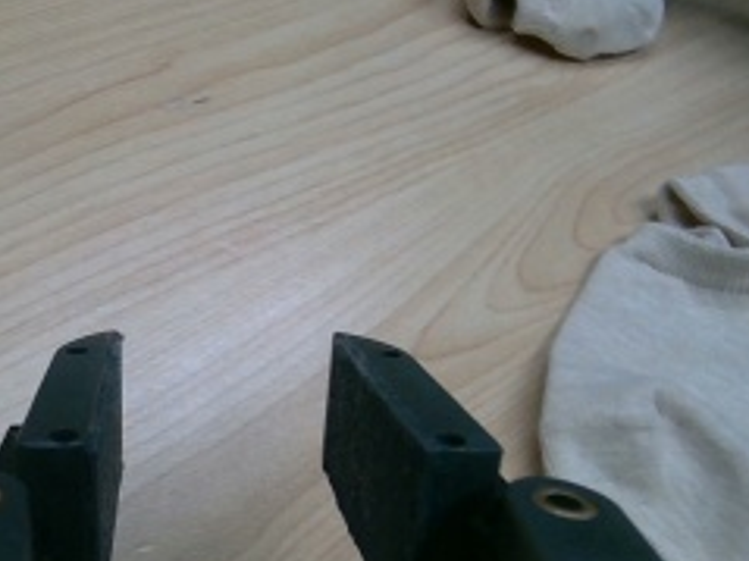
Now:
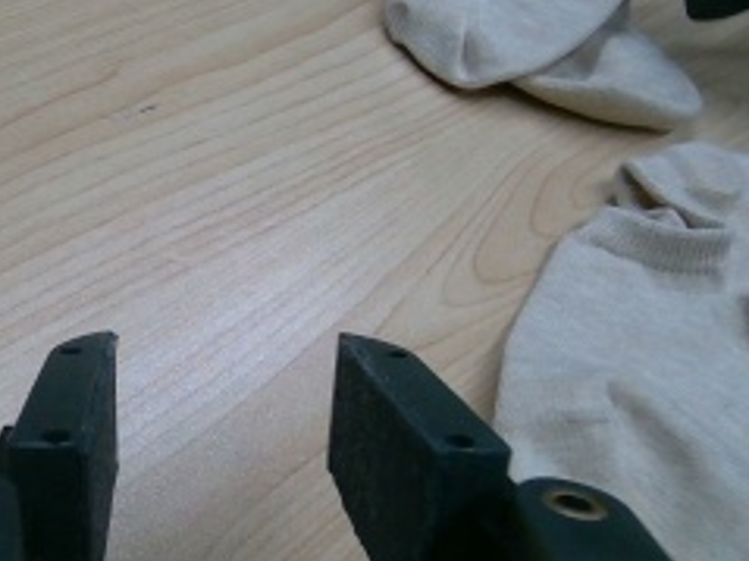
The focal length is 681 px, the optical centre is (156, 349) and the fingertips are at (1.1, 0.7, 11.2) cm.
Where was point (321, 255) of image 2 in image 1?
[369, 253]
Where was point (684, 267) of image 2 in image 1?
[726, 286]
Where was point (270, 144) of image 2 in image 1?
[321, 143]
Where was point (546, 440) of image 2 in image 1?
[592, 444]
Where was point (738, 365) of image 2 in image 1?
out of view
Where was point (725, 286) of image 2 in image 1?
out of view
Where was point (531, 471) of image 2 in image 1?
[559, 473]
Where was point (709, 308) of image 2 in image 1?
out of view
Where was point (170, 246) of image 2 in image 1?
[223, 235]
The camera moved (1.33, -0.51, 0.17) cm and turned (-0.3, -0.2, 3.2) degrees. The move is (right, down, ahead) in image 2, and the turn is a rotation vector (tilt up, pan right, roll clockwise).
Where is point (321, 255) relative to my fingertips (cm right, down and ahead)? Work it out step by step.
Match in image 1: (369, 253)
Lens distortion: small
Without the rotation = (369, 253) rotated by (0.3, 0.2, -3.2) degrees = (366, 237)
Shift in x = 366 - 321 = 45 px
Pixels from centre = 366 - 156 = 210 px
Depth = (focal length × move right - pixels from centre × move ahead) / shift = (681 × 1.33 - 210 × 0.17) / 45 = (905.73 - 35.7) / 45 = 870.03 / 45 = 19.3 cm
Right of the camera = (x - centre x) × depth / focal length = (321 - 156) × 19.3 / 681 = 4.7 cm
Down from the camera = (y - centre y) × depth / focal length = (255 - 349) × 19.3 / 681 = -2.7 cm
From the fingertips = (right, down, depth) - fingertips = (4.7, -2.7, 19.3) - (1.1, 0.7, 11.2) = (3.6, -3.4, 8.1) cm
Would the fingertips close on that exact spot? no
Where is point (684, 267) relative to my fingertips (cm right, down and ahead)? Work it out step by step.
Match in image 1: (726, 286)
Lens distortion: small
Without the rotation = (726, 286) rotated by (0.3, 0.2, -3.2) degrees = (726, 250)
Shift in x = 726 - 684 = 42 px
Pixels from centre = 726 - 156 = 570 px
Depth = (focal length × move right - pixels from centre × move ahead) / shift = (681 × 1.33 - 570 × 0.17) / 42 = (905.73 - 96.9) / 42 = 808.83 / 42 = 19.3 cm
Right of the camera ≈ 15.2 cm
Down from the camera ≈ -2.4 cm
From the fingertips = (right, down, depth) - fingertips = (15.2, -2.4, 19.3) - (1.1, 0.7, 11.2) = (14.1, -3.1, 8.1) cm
Would the fingertips close on that exact spot? no
